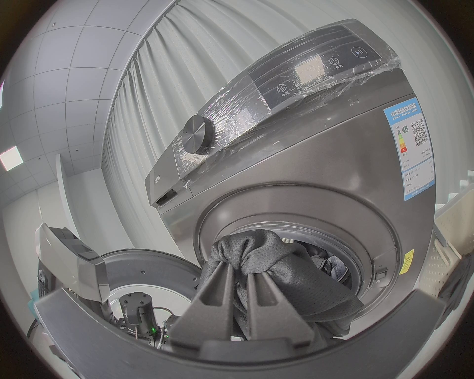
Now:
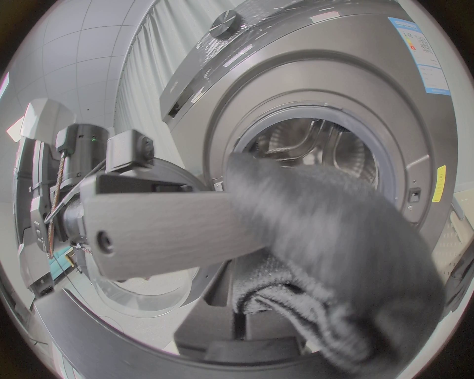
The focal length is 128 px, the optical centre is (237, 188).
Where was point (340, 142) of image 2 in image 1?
hidden
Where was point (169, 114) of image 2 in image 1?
[157, 202]
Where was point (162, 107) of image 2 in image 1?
[148, 192]
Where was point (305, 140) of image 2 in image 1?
hidden
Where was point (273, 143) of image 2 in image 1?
hidden
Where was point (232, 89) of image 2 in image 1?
[212, 204]
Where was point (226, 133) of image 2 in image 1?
[212, 233]
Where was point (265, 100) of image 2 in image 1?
[243, 217]
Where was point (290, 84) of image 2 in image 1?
[264, 208]
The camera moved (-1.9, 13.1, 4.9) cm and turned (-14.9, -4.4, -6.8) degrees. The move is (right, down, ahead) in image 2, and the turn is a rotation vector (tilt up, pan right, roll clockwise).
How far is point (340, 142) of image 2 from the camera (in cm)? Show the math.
Match in image 1: hidden, so can't triangulate
Estimated depth ~ 34.1 cm
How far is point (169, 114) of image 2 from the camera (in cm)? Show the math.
Match in image 1: (157, 202)
Lens distortion: too large to triangulate
Estimated depth ~ 29.5 cm
